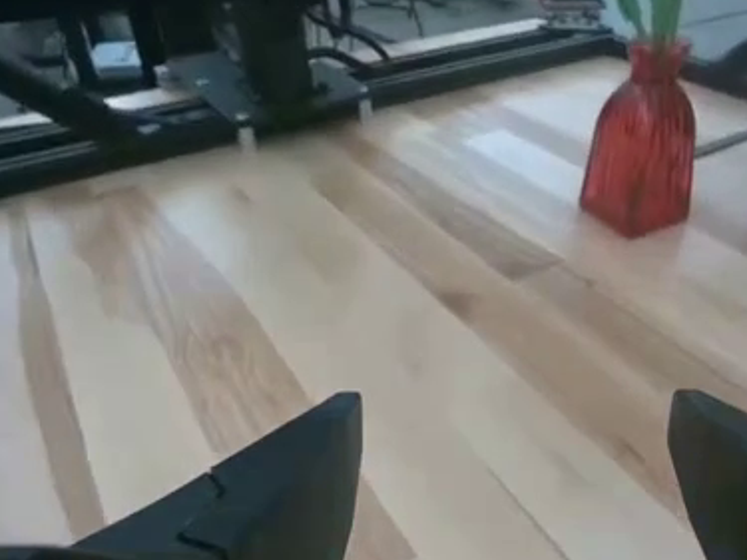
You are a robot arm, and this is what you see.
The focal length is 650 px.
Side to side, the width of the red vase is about 59 millimeters.
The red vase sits 387 millimeters from the camera.
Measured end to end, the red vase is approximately 110 millimeters.
